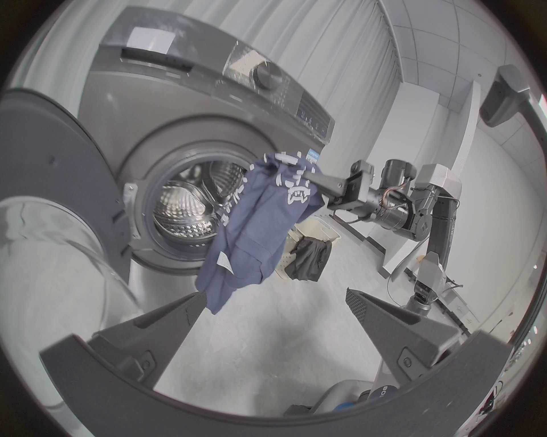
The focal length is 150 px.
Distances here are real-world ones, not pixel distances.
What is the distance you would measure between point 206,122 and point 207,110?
24mm

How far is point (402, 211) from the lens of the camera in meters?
0.216

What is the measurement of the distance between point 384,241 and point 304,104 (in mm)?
2694

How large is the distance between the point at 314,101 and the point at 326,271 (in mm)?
1188

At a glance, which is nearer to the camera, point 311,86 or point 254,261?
point 254,261

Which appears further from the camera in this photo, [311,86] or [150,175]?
[311,86]

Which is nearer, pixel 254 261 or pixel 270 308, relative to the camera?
pixel 254 261

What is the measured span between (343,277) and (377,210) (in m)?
1.192

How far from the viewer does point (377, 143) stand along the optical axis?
1910 mm

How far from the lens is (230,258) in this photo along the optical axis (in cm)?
23.2

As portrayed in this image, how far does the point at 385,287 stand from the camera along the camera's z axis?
1354 mm

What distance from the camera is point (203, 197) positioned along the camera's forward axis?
2.053 feet

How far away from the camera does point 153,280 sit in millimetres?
345

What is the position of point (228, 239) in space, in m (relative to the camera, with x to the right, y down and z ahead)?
(-0.074, 0.035, 0.234)

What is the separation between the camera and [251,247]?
218mm

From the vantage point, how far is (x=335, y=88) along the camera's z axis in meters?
0.926

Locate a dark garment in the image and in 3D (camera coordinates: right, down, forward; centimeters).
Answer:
(310, 259), at (19.4, 21.7, 73.6)

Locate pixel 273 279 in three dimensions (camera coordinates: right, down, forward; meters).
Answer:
(0.003, 0.382, 0.872)
